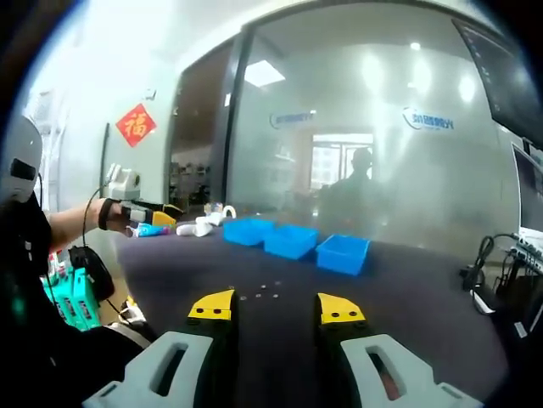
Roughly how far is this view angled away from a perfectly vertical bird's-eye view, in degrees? 84°.
